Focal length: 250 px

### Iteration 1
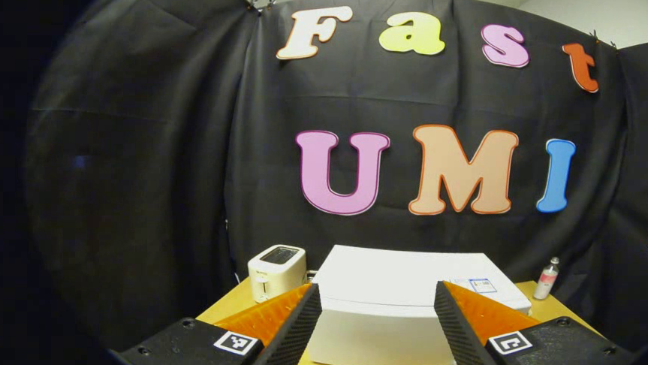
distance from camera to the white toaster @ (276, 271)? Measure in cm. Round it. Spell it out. fifty-nine centimetres
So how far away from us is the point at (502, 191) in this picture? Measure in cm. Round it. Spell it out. fifty-nine centimetres
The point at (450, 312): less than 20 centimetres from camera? yep

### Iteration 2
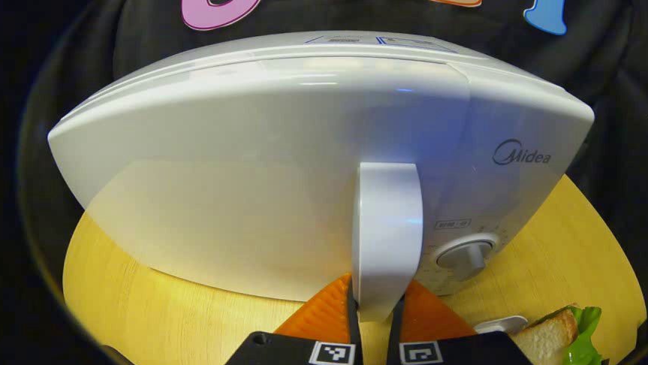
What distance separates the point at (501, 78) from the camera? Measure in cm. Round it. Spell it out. six centimetres
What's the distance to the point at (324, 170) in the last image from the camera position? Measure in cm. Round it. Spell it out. nine centimetres

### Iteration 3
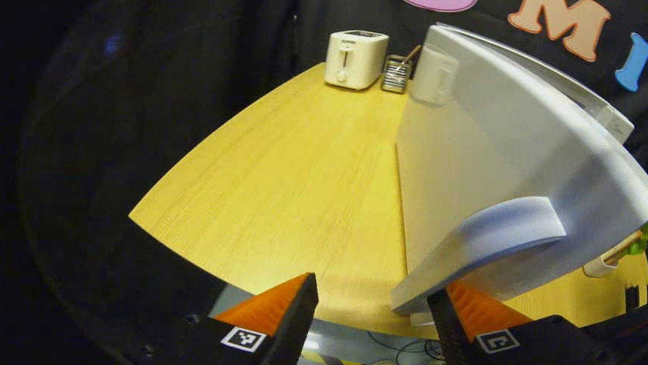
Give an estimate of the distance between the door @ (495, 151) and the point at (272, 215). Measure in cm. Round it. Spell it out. twenty-six centimetres

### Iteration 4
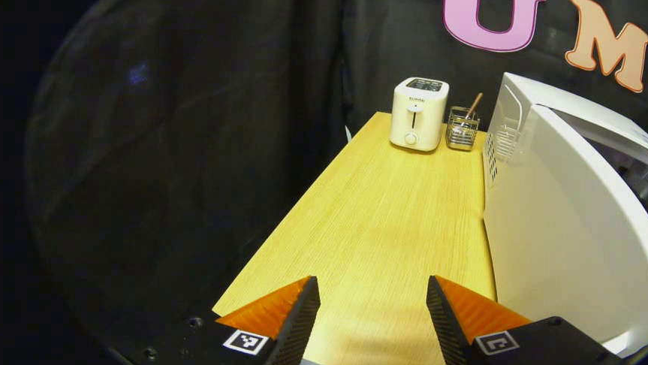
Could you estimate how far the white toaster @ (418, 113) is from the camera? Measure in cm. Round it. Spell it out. forty-seven centimetres

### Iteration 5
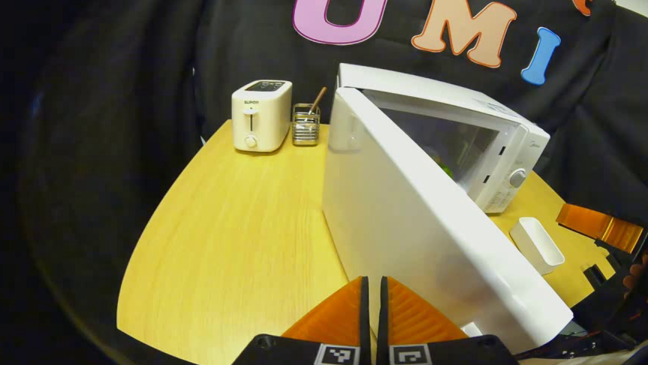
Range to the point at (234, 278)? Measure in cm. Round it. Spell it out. thirty centimetres
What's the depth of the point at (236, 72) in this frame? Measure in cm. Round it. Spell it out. sixty-six centimetres
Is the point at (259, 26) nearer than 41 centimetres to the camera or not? nope
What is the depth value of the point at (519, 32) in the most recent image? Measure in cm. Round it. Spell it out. forty-five centimetres
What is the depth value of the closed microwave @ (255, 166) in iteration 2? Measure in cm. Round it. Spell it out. nine centimetres

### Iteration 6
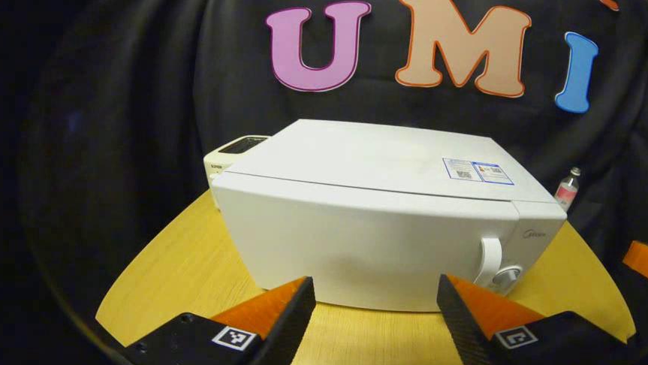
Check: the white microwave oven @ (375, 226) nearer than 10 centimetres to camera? nope
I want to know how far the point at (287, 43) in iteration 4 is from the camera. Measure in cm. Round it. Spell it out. forty-six centimetres
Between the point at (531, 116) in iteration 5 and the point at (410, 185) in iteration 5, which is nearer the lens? the point at (410, 185) in iteration 5
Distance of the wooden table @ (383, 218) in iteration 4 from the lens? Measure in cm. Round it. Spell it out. thirty-eight centimetres
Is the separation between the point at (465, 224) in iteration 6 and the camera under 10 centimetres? nope
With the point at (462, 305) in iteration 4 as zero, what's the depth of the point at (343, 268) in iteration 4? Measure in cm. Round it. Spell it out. twenty-two centimetres
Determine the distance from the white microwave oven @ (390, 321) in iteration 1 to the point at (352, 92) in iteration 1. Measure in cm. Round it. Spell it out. seventy-two centimetres
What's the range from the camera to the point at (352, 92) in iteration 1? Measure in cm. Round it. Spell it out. seventy-three centimetres
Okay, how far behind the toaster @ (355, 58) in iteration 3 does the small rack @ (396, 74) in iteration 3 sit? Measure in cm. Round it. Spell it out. eight centimetres
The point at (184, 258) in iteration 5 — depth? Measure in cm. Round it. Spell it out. thirty-one centimetres
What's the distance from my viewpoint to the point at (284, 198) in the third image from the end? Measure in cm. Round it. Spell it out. sixty centimetres
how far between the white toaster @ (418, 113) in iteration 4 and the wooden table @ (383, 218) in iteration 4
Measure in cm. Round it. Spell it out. twenty-eight centimetres
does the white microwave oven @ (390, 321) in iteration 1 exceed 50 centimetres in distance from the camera nope
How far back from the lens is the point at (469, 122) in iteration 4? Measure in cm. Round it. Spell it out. fifty-one centimetres
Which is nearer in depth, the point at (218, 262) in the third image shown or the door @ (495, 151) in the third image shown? the door @ (495, 151) in the third image shown
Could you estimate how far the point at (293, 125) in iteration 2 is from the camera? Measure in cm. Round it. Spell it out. seven centimetres
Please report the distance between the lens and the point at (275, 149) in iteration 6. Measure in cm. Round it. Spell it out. thirty-two centimetres
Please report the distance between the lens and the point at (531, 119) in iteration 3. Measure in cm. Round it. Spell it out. seven centimetres
